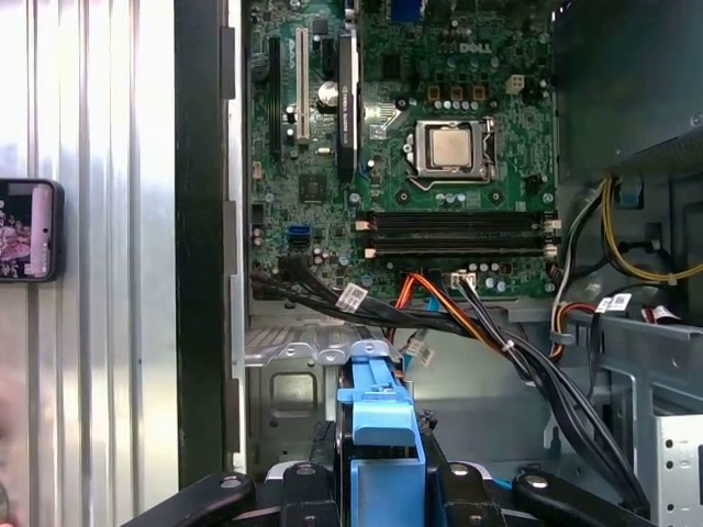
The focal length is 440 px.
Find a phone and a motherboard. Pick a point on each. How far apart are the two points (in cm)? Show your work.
Phone: pixel (30, 202), depth ≈ 33.0 cm
Motherboard: pixel (401, 114), depth ≈ 34.5 cm
Offset in the image plane ≈ 29.5 cm
Depth offset = 34.5 - 33.0 = 1.5 cm
Distance = √(offset in the image plane² + depth offset²) = √(29.5² + 1.5²) = 29.5 cm
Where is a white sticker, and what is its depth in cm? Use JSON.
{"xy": [353, 295], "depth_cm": 26.9}
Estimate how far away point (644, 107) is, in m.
0.26
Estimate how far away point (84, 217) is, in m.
0.34
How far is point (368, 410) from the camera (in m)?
0.12
